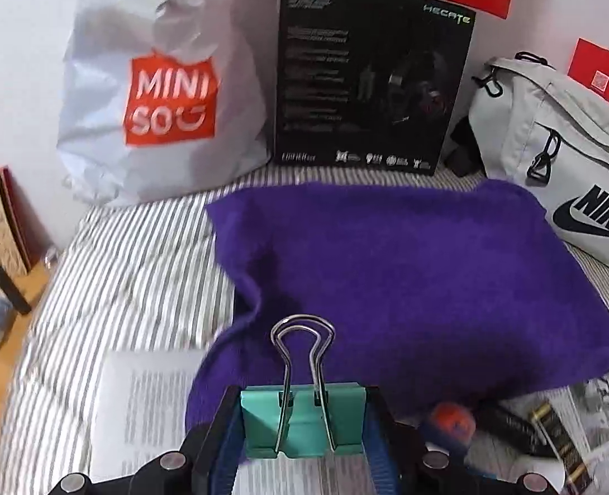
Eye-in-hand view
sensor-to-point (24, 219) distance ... 51 cm
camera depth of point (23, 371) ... 20 cm
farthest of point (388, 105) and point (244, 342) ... point (388, 105)
